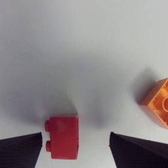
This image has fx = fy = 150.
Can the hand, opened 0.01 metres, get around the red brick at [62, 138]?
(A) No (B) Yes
(A) No
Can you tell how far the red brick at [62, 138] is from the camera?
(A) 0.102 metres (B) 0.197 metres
(A) 0.102 metres
